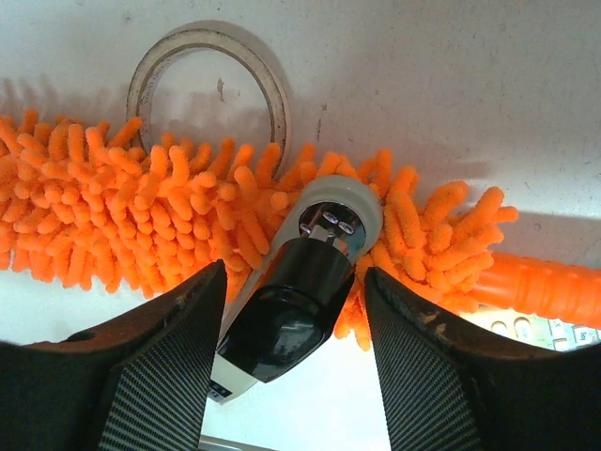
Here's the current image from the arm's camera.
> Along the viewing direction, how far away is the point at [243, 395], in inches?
9.8 in
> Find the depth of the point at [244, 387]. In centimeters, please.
17.5 cm
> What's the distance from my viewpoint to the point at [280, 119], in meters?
0.189 m
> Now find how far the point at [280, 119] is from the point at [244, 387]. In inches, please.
5.2 in
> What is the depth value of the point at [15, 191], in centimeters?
18.9 cm
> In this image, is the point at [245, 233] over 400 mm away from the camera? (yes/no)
no
